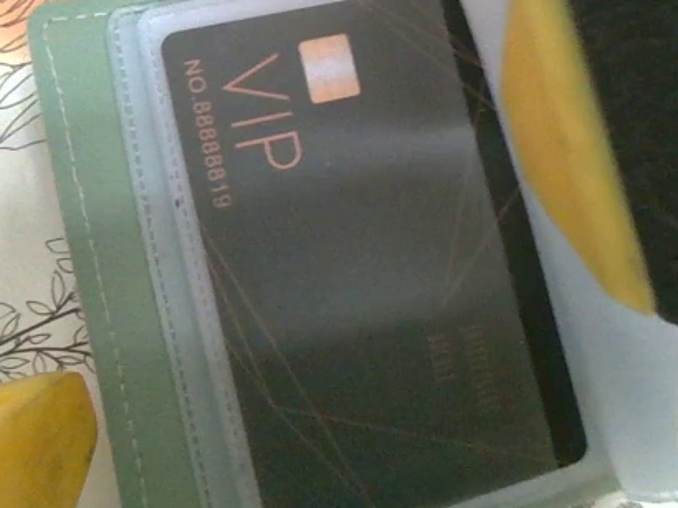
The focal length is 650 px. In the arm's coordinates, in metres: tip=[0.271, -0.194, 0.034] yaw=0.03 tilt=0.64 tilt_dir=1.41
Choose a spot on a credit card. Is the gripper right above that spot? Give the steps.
Credit card: pixel (361, 310)
Going straight down, the gripper lands at: (401, 385)
Error right in the picture ≈ -0.007 m
Error up in the picture ≈ 0.011 m
Picture right, in the arm's axes = (cos(yaw), sin(yaw)) = (cos(0.03), sin(0.03)) = (1.000, 0.030)
Picture up, in the arm's axes = (-sin(yaw), cos(yaw)) = (-0.030, 1.000)
Move = error right × picture right + error up × picture up = -0.007 × (1.000, 0.030) + 0.011 × (-0.030, 1.000) = (-0.007, 0.011) m
New position = tip + move = (0.271, -0.194) + (-0.007, 0.011) = (0.264, -0.183) m
Distance to move = √((-0.007)² + 0.011²) = 0.013 m
Lined up (within 0.02 m)? 0.013 < 0.02, so yes
